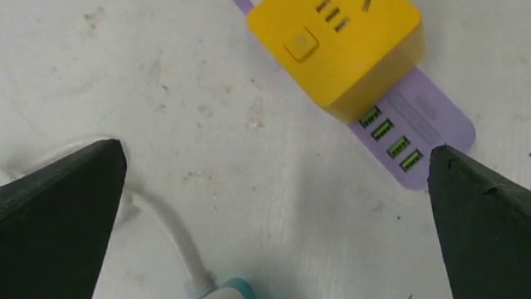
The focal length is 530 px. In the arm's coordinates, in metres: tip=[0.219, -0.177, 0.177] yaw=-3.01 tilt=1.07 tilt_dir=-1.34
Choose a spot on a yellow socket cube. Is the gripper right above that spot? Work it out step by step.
Yellow socket cube: pixel (333, 29)
Where the gripper would land: (340, 173)
Offset right in the picture ≈ 0.009 m
Offset up in the picture ≈ 0.059 m
Picture right, in the arm's axes = (cos(yaw), sin(yaw)) = (cos(-3.01), sin(-3.01)) = (-0.991, -0.131)
Picture up, in the arm's axes = (-sin(yaw), cos(yaw)) = (0.131, -0.991)
Move = offset right × picture right + offset up × picture up = 0.009 × (-0.991, -0.131) + 0.059 × (0.131, -0.991) = (-0.001, -0.060) m
Goal = tip + move = (0.219, -0.177) + (-0.001, -0.060) = (0.218, -0.237) m
Distance to move = √((-0.001)² + (-0.060)²) = 0.060 m
Lined up (within 0.02 m)? 0.060 ≥ 0.02, so no
